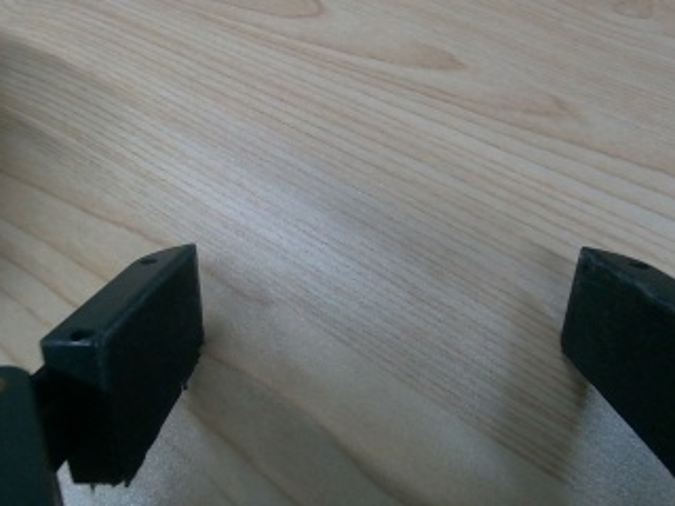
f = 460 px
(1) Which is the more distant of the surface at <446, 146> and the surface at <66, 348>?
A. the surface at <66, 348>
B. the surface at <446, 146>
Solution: B
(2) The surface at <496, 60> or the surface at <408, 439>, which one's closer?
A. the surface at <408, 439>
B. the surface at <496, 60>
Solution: A
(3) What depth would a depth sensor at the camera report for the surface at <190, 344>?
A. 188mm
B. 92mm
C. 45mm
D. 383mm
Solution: B
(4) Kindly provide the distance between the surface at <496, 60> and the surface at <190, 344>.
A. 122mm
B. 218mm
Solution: A
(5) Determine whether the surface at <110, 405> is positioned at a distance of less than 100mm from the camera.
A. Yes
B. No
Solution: A
